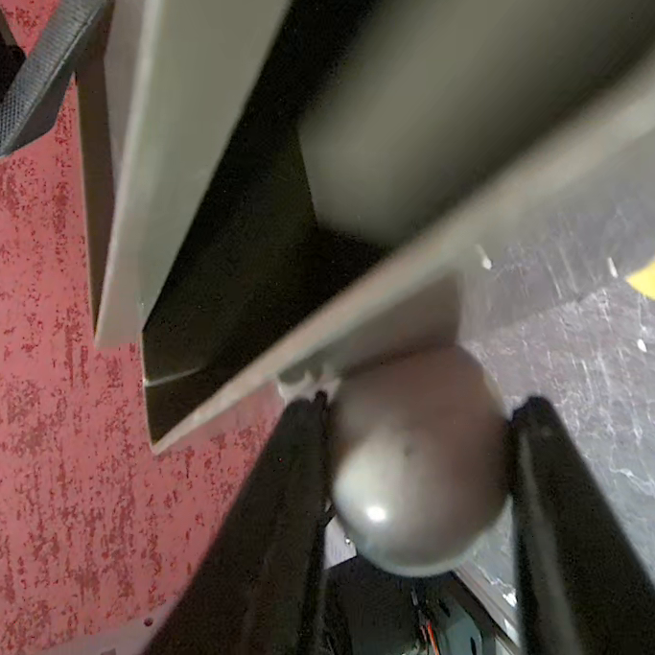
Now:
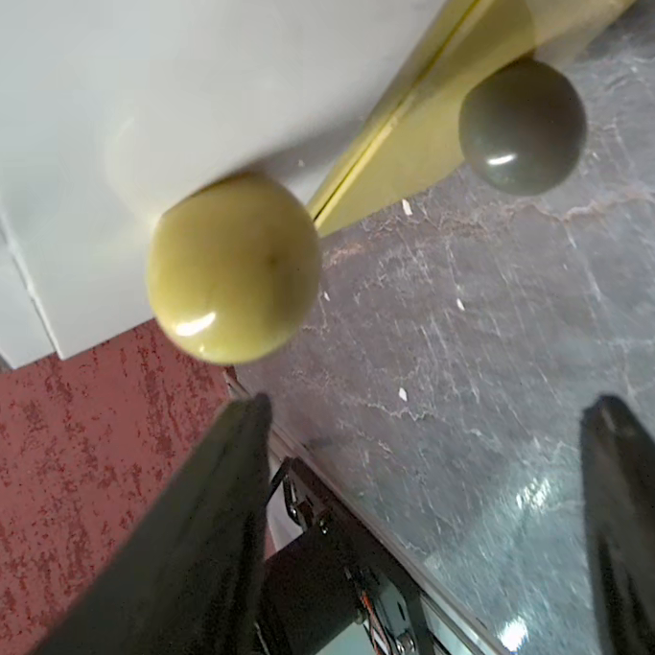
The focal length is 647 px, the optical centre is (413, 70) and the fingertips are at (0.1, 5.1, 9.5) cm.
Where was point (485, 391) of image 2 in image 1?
[650, 433]
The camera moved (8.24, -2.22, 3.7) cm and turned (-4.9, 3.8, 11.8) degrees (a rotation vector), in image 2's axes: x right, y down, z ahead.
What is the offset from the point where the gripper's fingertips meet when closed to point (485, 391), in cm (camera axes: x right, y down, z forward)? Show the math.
Same point in image 1: (650, 433)
Lens distortion: small
Without the rotation = (650, 433) rotated by (4.9, -3.8, -11.8) degrees = (653, 309)
Shift in x = 653 - 485 = 168 px
Pixels from centre = 653 - 413 = 240 px
Depth = (focal length * move right - pixels from centre * move ahead) / shift = (647 * 8.24 - 240 * 3.7) / 168 = (5331.28 - 888) / 168 = 4443.28 / 168 = 26.4 cm
Right of the camera ~ 2.9 cm
Down from the camera ~ 12.3 cm
Offset = (right, down, depth) - fingertips = (2.9, 12.3, 26.4) - (0.1, 5.1, 9.5) = (2.8, 7.2, 16.9) cm
Between the fingers? no
